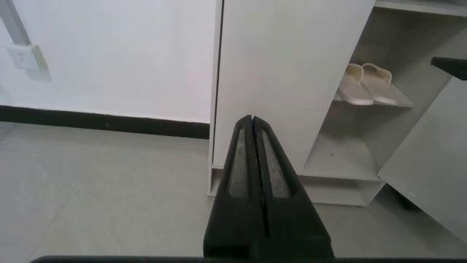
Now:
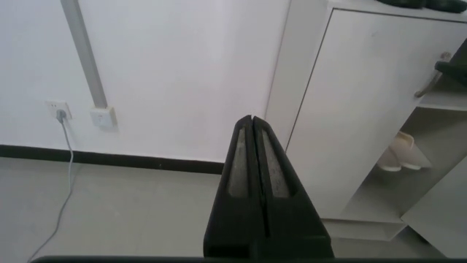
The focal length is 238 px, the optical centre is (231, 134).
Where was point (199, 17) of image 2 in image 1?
out of view
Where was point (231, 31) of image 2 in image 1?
out of view
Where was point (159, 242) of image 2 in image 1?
[88, 203]
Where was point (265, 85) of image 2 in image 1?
[211, 13]
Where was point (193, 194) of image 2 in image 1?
[139, 155]
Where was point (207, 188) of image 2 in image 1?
[157, 149]
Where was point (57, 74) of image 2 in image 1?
out of view
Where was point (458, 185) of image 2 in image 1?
[441, 116]
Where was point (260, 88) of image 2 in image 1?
[206, 17]
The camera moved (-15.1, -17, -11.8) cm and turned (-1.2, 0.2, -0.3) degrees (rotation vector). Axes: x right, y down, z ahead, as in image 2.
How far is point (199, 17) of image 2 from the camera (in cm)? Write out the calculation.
Match in image 1: out of view, so can't triangulate
Depth by eye ≈ 59.2 cm
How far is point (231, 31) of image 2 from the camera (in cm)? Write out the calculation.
Match in image 1: out of view, so can't triangulate
Depth by eye ≈ 61.0 cm
